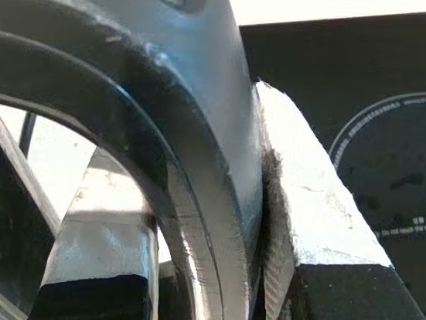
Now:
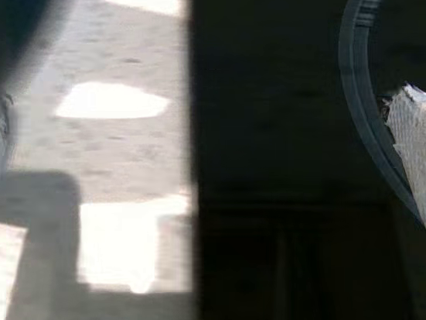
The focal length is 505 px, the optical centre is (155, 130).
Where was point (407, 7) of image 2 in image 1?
[365, 166]
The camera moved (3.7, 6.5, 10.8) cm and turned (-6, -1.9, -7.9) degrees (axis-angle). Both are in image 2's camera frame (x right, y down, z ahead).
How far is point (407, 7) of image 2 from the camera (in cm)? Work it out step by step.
Same point in image 1: (365, 166)
Lens distortion: small
Without the rotation = (365, 166) rotated by (6, 1.9, 7.9) degrees = (380, 143)
Parallax in y = 143 - 7 = 136 px
Pixels from centre = 143 - 130 = 13 px
Depth = (focal length · move down - pixels from centre · move ahead) / parallax = (505 · 6.5 - 13 · 10.8) / 136 = (3282.5 - 140.4) / 136 = 3142.1 / 136 = 23.1 cm
